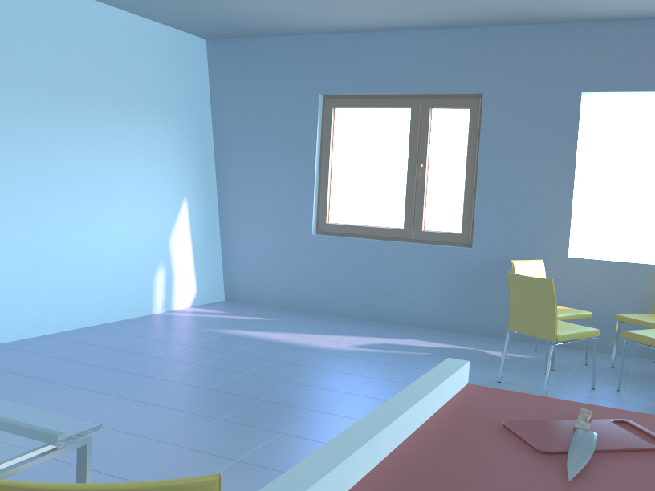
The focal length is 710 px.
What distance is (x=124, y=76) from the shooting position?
19.0ft

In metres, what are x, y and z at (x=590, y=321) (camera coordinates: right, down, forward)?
(2.03, 0.58, 5.47)

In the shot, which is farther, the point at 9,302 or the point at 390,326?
the point at 390,326

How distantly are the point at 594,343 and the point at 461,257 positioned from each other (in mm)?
1694

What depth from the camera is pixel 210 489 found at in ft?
3.74

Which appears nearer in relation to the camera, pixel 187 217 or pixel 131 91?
pixel 131 91

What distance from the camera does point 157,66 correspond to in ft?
20.3

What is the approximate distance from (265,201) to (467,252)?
1972mm

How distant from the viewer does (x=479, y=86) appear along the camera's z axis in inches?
226

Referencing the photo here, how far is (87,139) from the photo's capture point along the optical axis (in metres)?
5.39

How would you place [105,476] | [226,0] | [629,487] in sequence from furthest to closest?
1. [226,0]
2. [105,476]
3. [629,487]

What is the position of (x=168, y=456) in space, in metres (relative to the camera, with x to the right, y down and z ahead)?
(-0.67, 0.89, 2.99)

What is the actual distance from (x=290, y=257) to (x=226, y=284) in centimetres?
76

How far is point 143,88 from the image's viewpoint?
6.00m

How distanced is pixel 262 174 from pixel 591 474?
575cm

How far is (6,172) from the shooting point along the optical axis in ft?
15.5

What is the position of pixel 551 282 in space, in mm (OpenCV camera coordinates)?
(1291, 211, 4101)

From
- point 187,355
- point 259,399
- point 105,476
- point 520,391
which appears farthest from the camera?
point 187,355

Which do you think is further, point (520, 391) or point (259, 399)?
point (520, 391)

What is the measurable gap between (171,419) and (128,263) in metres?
2.53

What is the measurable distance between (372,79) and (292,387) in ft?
10.2

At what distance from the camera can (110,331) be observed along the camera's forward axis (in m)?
5.30

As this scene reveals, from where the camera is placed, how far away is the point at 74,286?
527 centimetres
